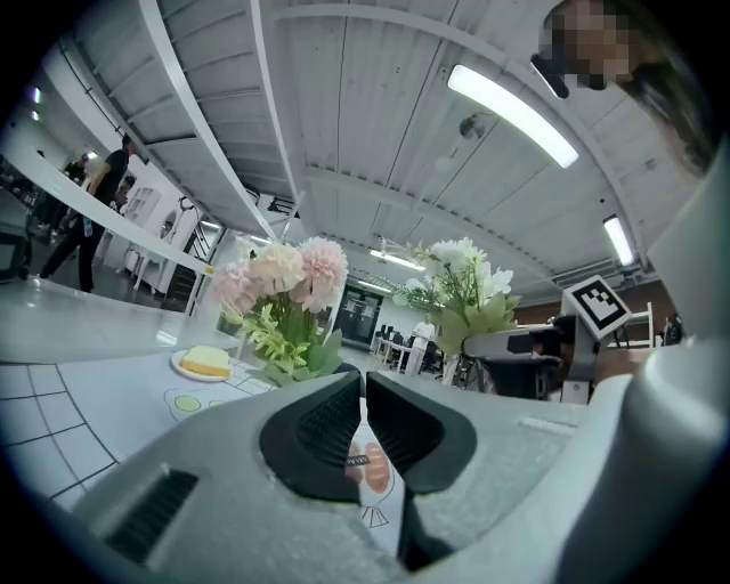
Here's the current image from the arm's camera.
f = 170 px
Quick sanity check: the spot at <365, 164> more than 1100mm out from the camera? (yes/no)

yes

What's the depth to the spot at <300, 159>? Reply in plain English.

The estimated depth of the spot at <300, 159> from the camera is 195.9cm.

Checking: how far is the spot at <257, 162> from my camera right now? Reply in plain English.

The spot at <257, 162> lies at roughly 98.8cm from the camera.

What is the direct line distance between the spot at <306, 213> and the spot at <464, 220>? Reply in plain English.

The direct distance between the spot at <306, 213> and the spot at <464, 220> works out to 278.2cm.

